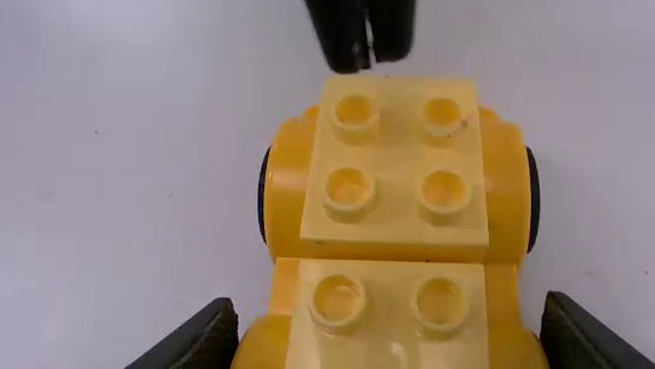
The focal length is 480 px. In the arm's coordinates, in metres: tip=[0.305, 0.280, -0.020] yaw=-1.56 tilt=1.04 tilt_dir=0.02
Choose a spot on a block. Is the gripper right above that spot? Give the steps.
Block: at (387, 358)
Where the gripper would land: (390, 323)
Error right in the picture: about 0.000 m
Error up in the picture: about -0.010 m
Picture right, in the arm's axes = (cos(yaw), sin(yaw)) = (cos(-1.56), sin(-1.56)) = (0.011, -1.000)
Picture up, in the arm's axes = (-sin(yaw), cos(yaw)) = (1.000, 0.011)
Move = error right * picture right + error up * picture up = 0.000 * (0.011, -1.000) + (-0.010) * (1.000, 0.011) = (-0.010, 0.000) m
Target = tip + move = (0.305, 0.280) + (-0.010, 0.000) = (0.295, 0.280) m
Distance to move = sqrt((-0.010)^2 + 0.000^2) = 0.010 m
Lined up (within 0.02 m)? 0.010 < 0.02, so yes
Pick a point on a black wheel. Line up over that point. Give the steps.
Black wheel: at (533, 162)
Where the gripper would land: (390, 323)
Error right in the picture: about 0.032 m
Error up in the picture: about 0.033 m
Picture right, in the arm's axes = (cos(yaw), sin(yaw)) = (cos(-1.56), sin(-1.56)) = (0.011, -1.000)
Picture up, in the arm's axes = (-sin(yaw), cos(yaw)) = (1.000, 0.011)
Move = error right * picture right + error up * picture up = 0.032 * (0.011, -1.000) + 0.033 * (1.000, 0.011) = (0.033, -0.032) m
Target = tip + move = (0.305, 0.280) + (0.033, -0.032) = (0.338, 0.248) m
Distance to move = sqrt(0.033^2 + (-0.032)^2) = 0.046 m
Lined up already (within 0.02 m)? 0.046 >= 0.02, so no
